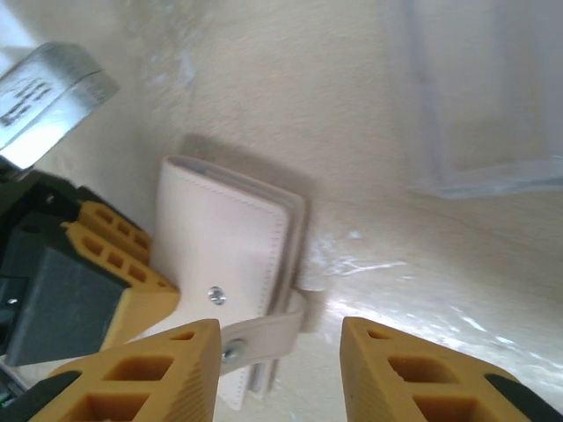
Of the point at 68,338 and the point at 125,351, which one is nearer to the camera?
the point at 125,351

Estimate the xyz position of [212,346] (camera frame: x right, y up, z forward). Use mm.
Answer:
(-17, -34, 85)

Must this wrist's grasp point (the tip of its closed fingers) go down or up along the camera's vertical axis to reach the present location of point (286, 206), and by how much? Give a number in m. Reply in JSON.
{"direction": "up", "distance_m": 0.035}

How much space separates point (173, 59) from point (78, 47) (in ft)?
0.188

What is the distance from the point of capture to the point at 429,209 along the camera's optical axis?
0.380 ft

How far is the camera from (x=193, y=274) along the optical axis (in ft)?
0.539

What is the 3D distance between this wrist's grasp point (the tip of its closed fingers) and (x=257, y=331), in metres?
0.043

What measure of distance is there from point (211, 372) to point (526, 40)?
0.122 meters

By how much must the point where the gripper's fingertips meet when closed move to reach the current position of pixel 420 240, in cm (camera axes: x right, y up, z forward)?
(4.8, 2.3, 2.5)

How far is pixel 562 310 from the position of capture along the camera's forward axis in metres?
0.099

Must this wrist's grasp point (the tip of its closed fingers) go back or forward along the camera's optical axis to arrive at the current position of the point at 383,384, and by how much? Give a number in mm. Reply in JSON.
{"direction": "back", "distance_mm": 33}

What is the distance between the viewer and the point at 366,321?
88 mm

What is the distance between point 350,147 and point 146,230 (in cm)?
13.8

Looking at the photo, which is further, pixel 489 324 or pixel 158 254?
pixel 158 254

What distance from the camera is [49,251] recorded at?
129 mm

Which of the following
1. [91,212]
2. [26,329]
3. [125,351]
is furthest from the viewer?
[91,212]

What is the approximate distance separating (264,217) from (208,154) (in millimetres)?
54

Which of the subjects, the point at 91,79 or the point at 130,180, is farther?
the point at 130,180

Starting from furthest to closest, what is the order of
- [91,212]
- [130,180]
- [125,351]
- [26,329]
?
[130,180], [91,212], [26,329], [125,351]

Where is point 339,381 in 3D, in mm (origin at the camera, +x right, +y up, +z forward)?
(25, -74, 146)

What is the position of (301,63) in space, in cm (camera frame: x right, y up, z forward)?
(0.9, 5.7, 13.5)

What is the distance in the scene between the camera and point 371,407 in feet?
0.218

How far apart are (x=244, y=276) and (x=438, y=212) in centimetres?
8.0

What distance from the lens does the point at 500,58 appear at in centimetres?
9.9

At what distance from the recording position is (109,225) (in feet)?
0.573

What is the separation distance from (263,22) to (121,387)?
0.448 feet

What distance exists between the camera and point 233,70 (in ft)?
0.505
